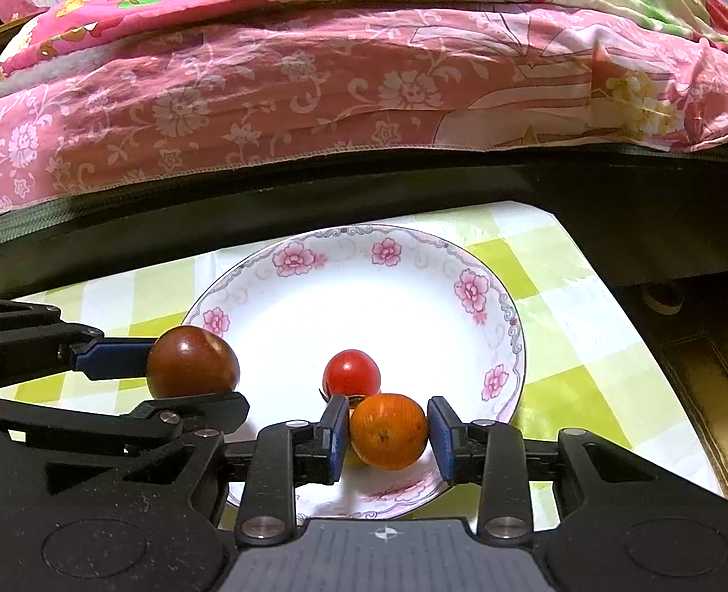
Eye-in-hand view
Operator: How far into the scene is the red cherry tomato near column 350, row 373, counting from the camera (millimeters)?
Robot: 188 millimeters.
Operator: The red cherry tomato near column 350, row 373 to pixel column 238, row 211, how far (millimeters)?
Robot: 169 millimeters.
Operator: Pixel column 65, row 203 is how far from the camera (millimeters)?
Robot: 291 millimeters.
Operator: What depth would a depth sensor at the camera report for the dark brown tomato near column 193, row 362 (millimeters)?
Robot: 157 millimeters.
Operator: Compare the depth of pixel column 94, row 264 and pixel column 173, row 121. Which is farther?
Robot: Pixel column 94, row 264.
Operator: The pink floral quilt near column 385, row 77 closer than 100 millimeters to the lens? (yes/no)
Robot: No.
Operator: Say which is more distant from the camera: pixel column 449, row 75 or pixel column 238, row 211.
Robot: Pixel column 238, row 211.
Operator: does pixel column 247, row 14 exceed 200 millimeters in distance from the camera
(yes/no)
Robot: Yes.
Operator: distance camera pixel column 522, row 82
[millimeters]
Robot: 257 millimeters.
